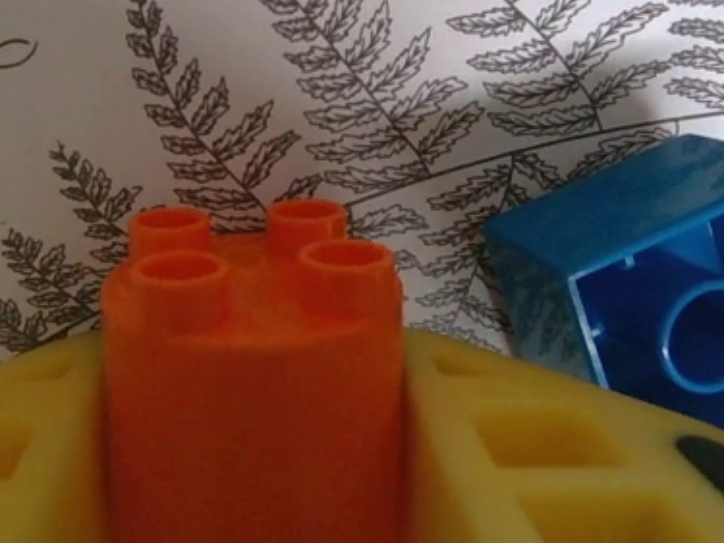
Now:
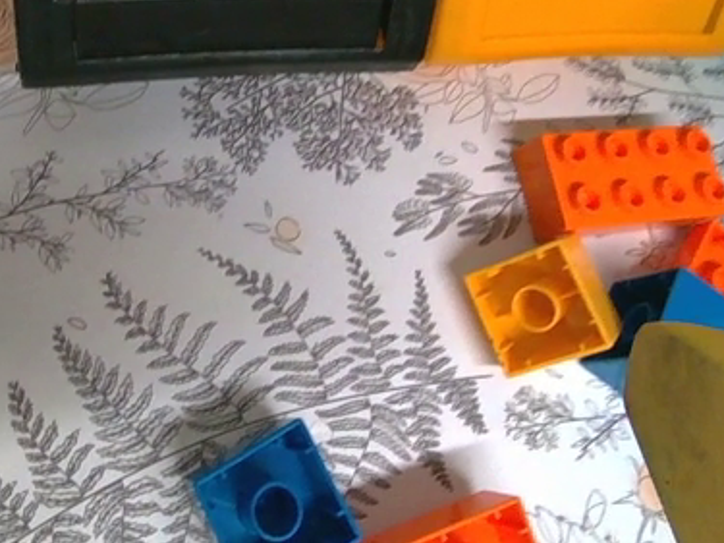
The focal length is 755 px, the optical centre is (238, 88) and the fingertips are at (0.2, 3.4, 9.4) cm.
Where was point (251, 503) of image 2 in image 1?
[668, 315]
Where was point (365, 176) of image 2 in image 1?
out of view
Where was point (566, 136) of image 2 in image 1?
out of view
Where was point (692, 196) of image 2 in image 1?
out of view
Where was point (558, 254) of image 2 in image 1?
out of view
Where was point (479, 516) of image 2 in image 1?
out of view
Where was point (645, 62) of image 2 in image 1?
out of view
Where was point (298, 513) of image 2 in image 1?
out of view
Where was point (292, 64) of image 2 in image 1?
out of view
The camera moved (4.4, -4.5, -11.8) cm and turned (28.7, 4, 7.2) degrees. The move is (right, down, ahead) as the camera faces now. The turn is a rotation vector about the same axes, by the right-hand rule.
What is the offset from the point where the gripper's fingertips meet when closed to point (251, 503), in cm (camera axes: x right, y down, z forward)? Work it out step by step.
Match in image 1: (668, 315)
Lens distortion: small
With the camera's turn undone = (668, 315) rotated by (-28.7, -4, -7.2) degrees = (783, 745)
Parallax in x = 783 - 251 = 532 px
Pixels from centre = 783 - 238 = 545 px
Depth = (focal length × move right - pixels from centre × move ahead) / parallax = (755 × 4.4 - 545 × (-11.8)) / 532 = (3322 - (-6431)) / 532 = 9753 / 532 = 18.3 cm
Right of the camera = (x - centre x) × depth / focal length = (251 - 238) × 18.3 / 755 = 0.3 cm
Down from the camera = (y - centre y) × depth / focal length = (503 - 88) × 18.3 / 755 = 10.1 cm
Offset = (right, down, depth) - fingertips = (0.3, 10.1, 18.3) - (0.2, 3.4, 9.4) = (0.1, 6.7, 8.9) cm
Between the fingers? no
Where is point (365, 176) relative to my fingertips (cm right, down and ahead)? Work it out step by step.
Match in image 1: out of view, so can't triangulate
Estimated depth ≈ 24.5 cm
Right of the camera = (x - centre x) × depth / focal length = (365 - 238) × 24.5 / 755 = 4.1 cm
Down from the camera = (y - centre y) × depth / focal length = (176 - 88) × 24.5 / 755 = 2.9 cm
Offset = (right, down, depth) - fingertips = (4.1, 2.9, 24.5) - (0.2, 3.4, 9.4) = (3.9, -0.5, 15.1) cm
Between the fingers? no
